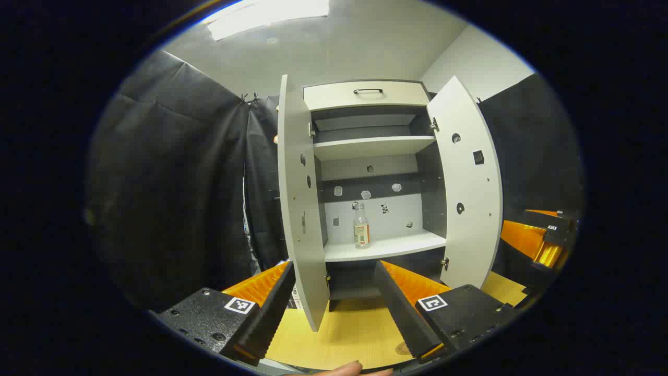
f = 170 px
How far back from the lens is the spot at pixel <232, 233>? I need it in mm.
722 mm
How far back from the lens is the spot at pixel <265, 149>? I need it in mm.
884 mm
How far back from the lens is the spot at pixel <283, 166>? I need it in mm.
289 mm
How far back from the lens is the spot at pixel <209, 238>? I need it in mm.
581 mm
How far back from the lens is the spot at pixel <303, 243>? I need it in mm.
338 mm
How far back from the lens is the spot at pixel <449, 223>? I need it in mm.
473 mm
